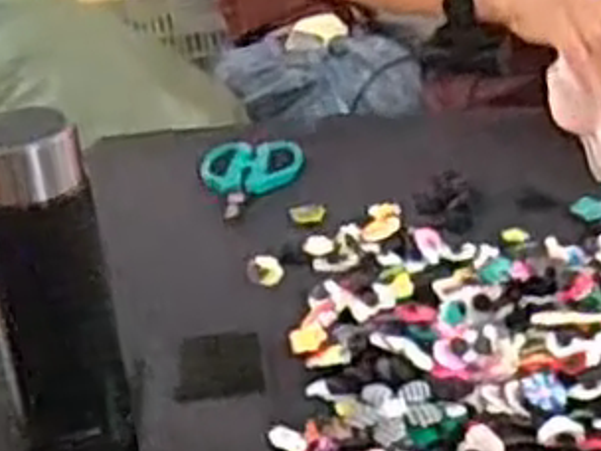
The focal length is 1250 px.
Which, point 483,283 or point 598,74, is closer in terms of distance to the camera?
point 483,283

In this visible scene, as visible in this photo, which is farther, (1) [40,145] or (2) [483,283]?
(2) [483,283]

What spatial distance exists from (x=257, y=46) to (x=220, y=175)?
160.5 centimetres

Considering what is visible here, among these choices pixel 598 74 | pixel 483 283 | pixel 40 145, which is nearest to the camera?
pixel 40 145

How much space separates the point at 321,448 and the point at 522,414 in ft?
0.36

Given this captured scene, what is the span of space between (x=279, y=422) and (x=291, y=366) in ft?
0.20

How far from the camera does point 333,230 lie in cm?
92.6

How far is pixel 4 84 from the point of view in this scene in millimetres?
2449

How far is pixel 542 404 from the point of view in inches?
26.77

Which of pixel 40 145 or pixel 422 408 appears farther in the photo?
pixel 422 408

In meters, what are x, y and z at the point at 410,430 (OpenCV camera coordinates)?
(0.060, 0.113, 0.692)

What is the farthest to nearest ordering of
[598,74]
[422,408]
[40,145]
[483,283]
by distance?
1. [598,74]
2. [483,283]
3. [422,408]
4. [40,145]

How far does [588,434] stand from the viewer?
66.0 cm

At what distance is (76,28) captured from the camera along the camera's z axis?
2.58 metres

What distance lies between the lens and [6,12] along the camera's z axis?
2494mm

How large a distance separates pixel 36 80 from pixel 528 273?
1833mm

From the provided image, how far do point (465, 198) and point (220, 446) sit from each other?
1.031 ft

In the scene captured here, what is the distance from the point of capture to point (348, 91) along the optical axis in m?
2.57

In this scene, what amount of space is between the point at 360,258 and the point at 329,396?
0.499 ft

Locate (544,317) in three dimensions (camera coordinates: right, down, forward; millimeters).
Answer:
(144, 55, 752)

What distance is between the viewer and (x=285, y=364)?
30.63 inches

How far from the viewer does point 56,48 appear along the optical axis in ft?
8.31

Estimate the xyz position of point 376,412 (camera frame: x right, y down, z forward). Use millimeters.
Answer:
(42, 105, 703)
